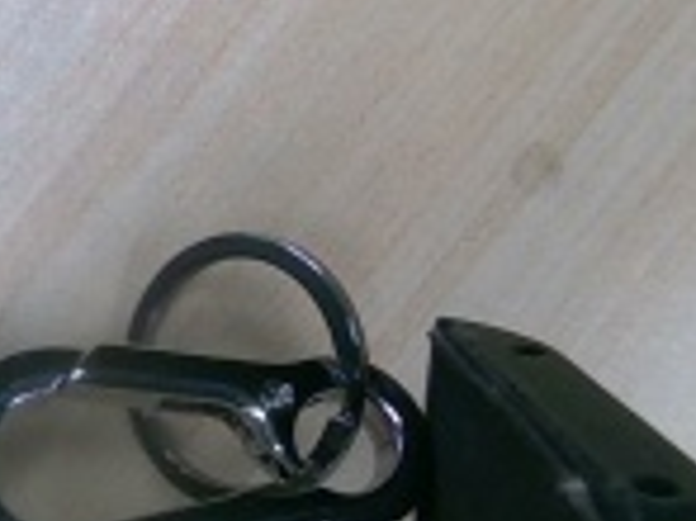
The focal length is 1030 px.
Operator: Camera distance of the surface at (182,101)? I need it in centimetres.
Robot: 12.3
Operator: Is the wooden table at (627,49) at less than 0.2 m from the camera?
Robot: Yes
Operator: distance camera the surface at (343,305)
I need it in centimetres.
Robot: 10.0
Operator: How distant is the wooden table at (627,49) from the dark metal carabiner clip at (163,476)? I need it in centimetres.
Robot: 7.8
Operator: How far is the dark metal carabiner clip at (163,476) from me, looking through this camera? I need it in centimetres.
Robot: 12.0
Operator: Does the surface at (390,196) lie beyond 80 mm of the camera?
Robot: Yes
